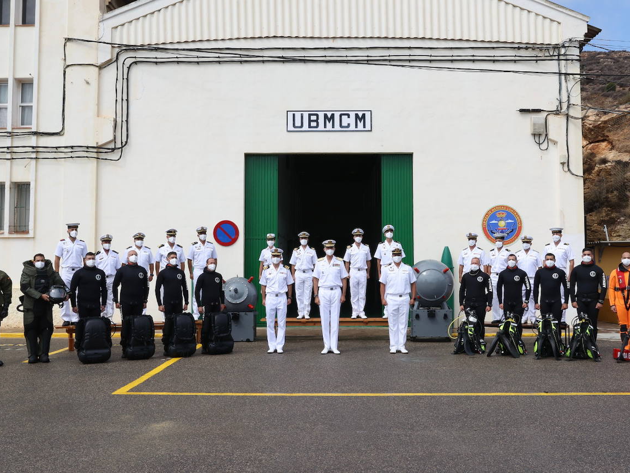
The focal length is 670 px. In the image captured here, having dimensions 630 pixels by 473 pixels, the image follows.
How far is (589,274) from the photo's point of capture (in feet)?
38.1

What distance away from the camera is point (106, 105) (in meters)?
16.9

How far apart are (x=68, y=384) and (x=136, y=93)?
31.8ft

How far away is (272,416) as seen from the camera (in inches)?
279

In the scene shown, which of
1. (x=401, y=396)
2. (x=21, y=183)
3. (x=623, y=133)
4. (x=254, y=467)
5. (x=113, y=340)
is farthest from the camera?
(x=623, y=133)

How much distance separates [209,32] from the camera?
16834mm

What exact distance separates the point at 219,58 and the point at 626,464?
13978 mm

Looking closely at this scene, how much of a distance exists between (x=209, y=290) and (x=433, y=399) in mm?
5804

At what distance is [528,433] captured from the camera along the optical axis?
6.26m

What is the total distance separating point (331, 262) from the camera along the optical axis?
12535 millimetres

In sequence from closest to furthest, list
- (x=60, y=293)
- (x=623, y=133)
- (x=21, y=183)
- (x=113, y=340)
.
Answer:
1. (x=60, y=293)
2. (x=113, y=340)
3. (x=21, y=183)
4. (x=623, y=133)

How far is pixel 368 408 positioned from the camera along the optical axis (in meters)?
7.39

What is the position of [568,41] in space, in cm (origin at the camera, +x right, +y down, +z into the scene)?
(627, -481, 1632)

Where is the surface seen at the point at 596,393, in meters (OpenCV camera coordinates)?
(3.45, 1.93, 8.10)

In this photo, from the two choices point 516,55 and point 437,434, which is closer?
point 437,434

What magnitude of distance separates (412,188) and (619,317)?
6530mm

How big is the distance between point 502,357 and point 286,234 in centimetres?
1145

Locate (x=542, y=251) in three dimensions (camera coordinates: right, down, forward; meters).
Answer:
(5.48, 0.37, 15.94)

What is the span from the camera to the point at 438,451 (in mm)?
5707

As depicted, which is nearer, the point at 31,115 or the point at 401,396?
the point at 401,396

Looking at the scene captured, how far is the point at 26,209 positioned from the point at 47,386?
9351 millimetres

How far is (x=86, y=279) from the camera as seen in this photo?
1165 cm

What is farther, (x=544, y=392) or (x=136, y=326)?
(x=136, y=326)
